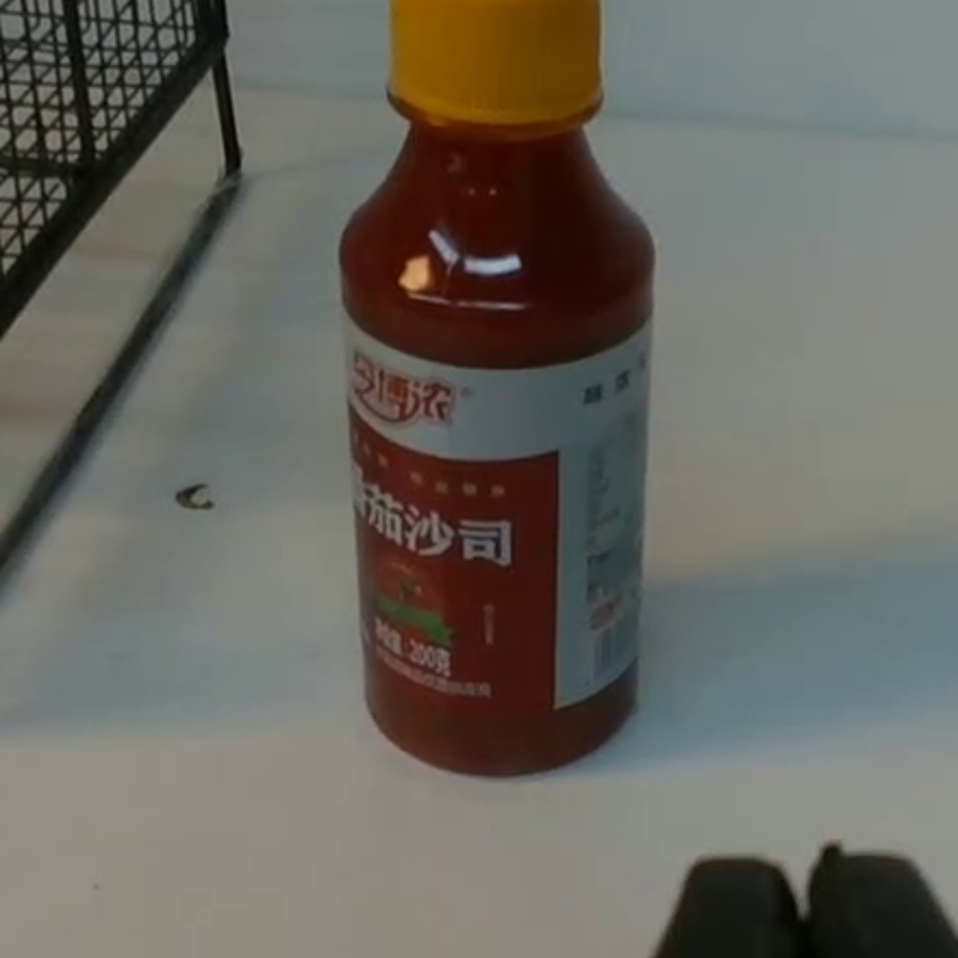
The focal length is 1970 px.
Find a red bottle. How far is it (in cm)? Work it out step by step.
Position in the image: (496, 389)
Opposite edges: (339, 262), (652, 262)
Size in pixels = 652 − 339 = 313 px
Real size ≈ 4.9 cm
Depth = focal length × real size ÷ size in pixels = 1970 × 4.9 ÷ 313 = 30.8 cm
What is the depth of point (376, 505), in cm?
32.9
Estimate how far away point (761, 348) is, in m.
0.49
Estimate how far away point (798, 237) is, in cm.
53.3
